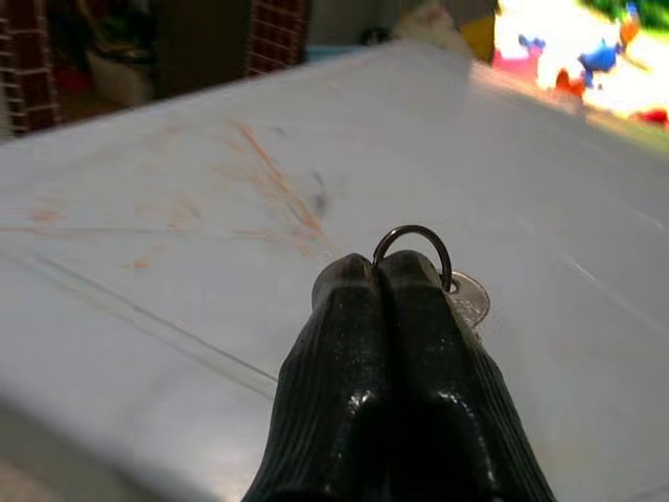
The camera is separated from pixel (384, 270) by 10 centimeters.
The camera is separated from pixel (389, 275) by 9 centimeters.
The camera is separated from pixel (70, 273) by 13 centimeters.
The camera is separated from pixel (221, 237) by 16 centimeters.
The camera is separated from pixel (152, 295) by 13 centimeters.
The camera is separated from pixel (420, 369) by 6 centimeters.
